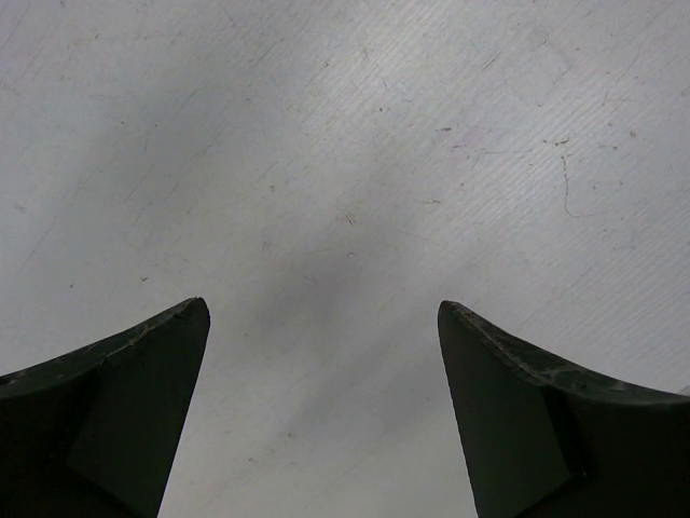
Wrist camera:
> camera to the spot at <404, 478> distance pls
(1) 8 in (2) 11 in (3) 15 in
(2) 11 in
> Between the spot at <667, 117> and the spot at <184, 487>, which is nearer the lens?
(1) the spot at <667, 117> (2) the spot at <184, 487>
(1) the spot at <667, 117>
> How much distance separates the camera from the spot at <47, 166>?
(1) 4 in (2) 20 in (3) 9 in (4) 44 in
(3) 9 in
